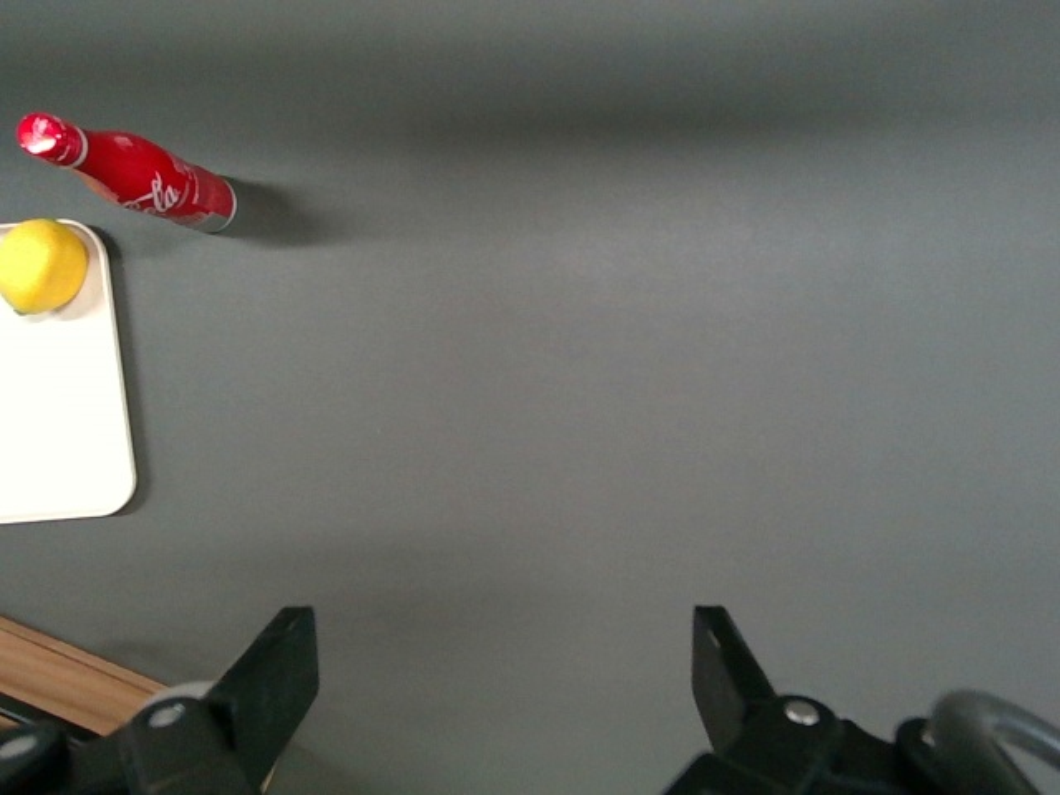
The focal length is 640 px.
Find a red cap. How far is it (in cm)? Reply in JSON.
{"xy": [50, 139], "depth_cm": 39.1}
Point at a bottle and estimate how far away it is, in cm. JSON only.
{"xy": [123, 166], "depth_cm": 43.3}
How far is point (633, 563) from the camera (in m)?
0.581
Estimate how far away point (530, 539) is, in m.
0.581
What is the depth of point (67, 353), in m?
0.576
